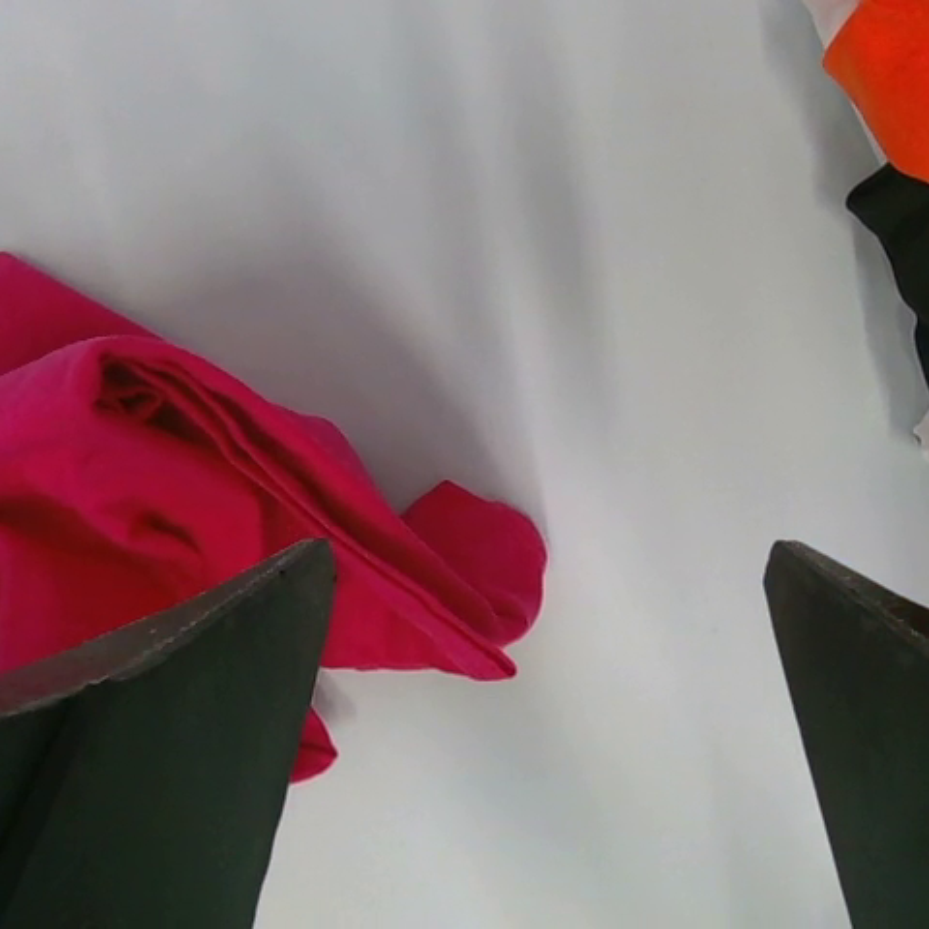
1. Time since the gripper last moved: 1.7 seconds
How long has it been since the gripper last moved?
It has been 1.7 seconds since the gripper last moved.
2. Moving forward 20cm along where it's aimed, does the hand stay short of the crimson shirt @ (179, 504)?
No
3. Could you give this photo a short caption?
A gripper hovers over crumpled pinkish-red cloth on a white surface.
4. Which direction, left or right, aligns the end effector with the crimson shirt @ (179, 504)?
Left
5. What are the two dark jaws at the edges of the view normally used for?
Gripping and picking things up
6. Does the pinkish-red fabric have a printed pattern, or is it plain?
The visible part of the pinkish-red fabric is plain, with only folds and creases showing.
